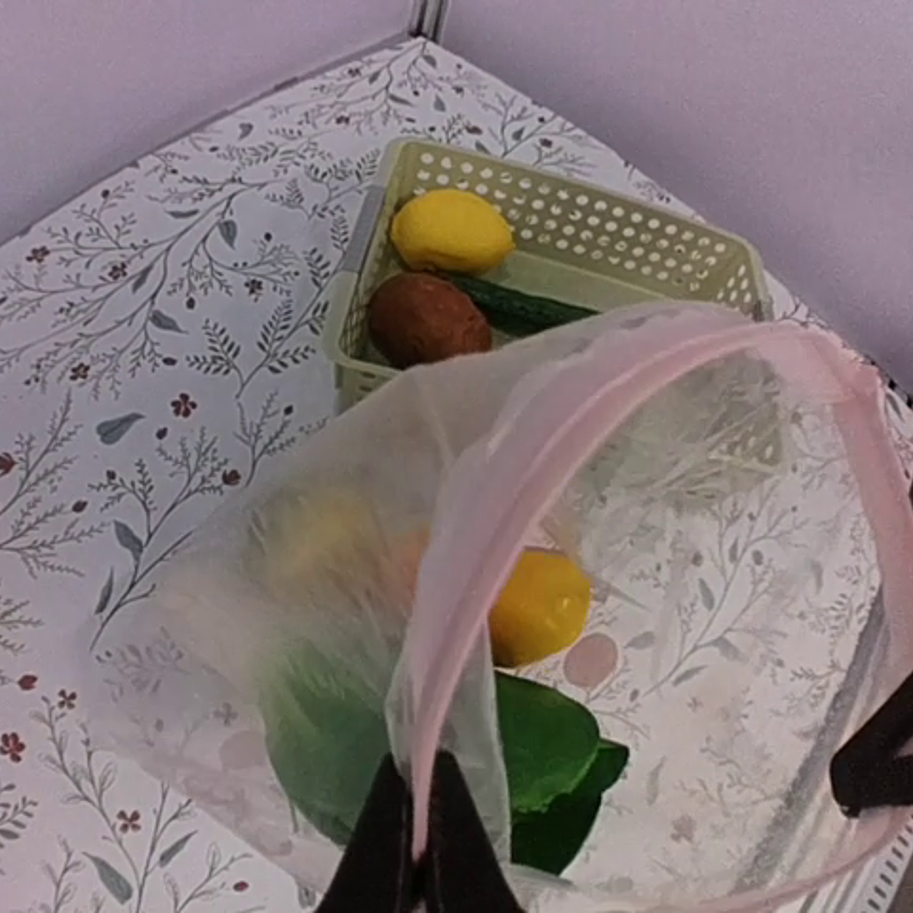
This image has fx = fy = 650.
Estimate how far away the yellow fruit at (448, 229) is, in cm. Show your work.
Actual size ≈ 8.4 cm
Endpoints: (392, 225), (510, 235)
Apparent size = sqrt((510 - 392)^2 + (235 - 225)^2) = 118 px
Depth = focal length * actual size / apparent size = 650 * 8.4 / 118 = 46.3 cm
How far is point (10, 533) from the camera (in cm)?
34.1
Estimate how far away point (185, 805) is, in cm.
29.6
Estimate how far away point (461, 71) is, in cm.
62.7
